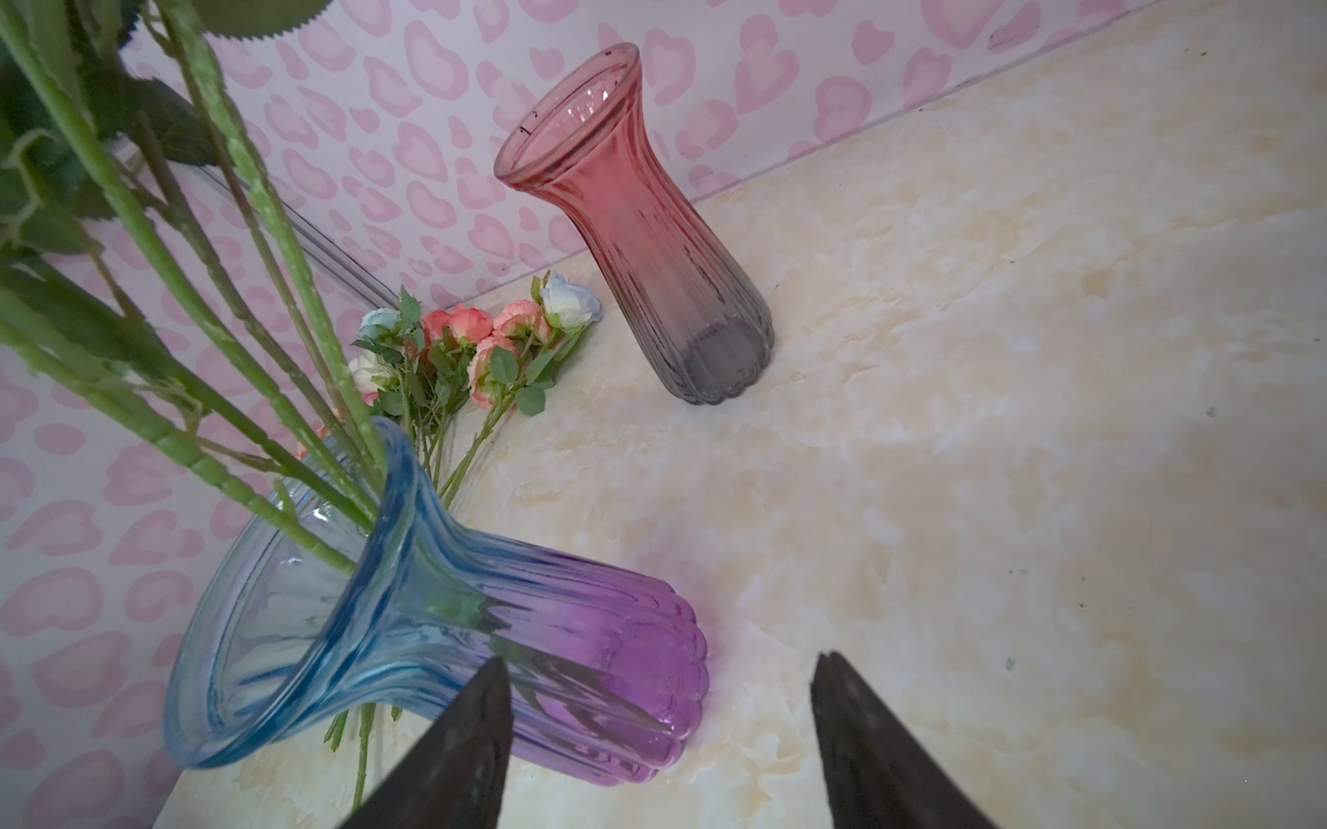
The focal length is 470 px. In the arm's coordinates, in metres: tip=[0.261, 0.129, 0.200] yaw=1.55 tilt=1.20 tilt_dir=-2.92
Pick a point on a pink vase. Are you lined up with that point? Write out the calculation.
Pink vase: pixel (578, 157)
Spot straight below the gripper: (862, 749)
Error right in the image ≈ -0.033 m
Error up in the image ≈ 0.219 m
Image right, in the arm's axes = (cos(yaw), sin(yaw)) = (cos(1.55), sin(1.55)) = (0.021, 1.000)
Image up, in the arm's axes = (-sin(yaw), cos(yaw)) = (-1.000, 0.021)
Move = error right × image right + error up × image up = -0.033 × (0.021, 1.000) + 0.219 × (-1.000, 0.021) = (-0.220, -0.028) m
Goal = tip + move = (0.261, 0.129) + (-0.220, -0.028) = (0.041, 0.101) m
Distance to move = √((-0.220)² + (-0.028)²) = 0.222 m
Lined up (within 0.02 m)? 0.222 ≥ 0.02, so no
